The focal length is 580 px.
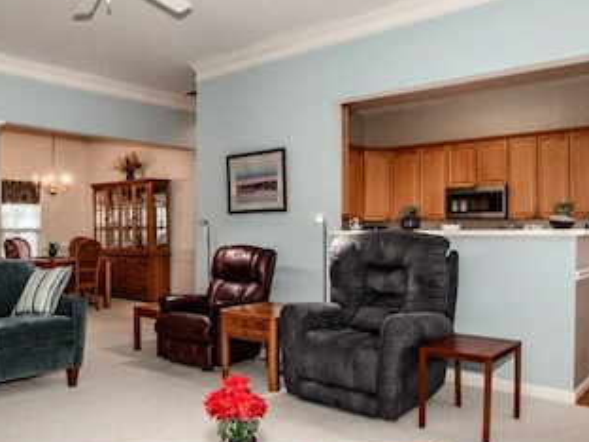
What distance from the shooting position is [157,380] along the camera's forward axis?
411 centimetres

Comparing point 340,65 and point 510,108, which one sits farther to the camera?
point 510,108

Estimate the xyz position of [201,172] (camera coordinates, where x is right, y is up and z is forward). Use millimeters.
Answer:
(-973, 489, 5846)

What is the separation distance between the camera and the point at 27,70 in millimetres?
5476

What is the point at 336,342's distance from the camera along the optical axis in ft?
11.5

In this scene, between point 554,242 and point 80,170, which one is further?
point 80,170

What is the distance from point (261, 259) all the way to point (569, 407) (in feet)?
7.60

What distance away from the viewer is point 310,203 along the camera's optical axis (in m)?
5.07

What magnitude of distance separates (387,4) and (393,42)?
279 millimetres

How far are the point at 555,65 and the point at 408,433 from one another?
2.56m

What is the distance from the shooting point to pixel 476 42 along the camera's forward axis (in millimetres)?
4266

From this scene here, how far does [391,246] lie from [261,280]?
1260mm

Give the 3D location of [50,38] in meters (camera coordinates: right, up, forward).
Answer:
(-2.14, 1.60, 4.84)

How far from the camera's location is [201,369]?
4.46 meters

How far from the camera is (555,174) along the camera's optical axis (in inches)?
262

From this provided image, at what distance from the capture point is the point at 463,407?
12.4 ft

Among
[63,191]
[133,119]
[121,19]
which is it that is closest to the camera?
[121,19]

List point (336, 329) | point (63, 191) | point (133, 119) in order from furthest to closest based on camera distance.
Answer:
point (63, 191) → point (133, 119) → point (336, 329)

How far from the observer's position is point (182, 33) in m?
4.87

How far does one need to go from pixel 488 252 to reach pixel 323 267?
1.28 m

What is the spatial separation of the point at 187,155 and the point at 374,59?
4509 millimetres

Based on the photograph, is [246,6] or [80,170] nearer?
[246,6]

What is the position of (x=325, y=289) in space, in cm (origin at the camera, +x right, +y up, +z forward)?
(24, -59, 498)
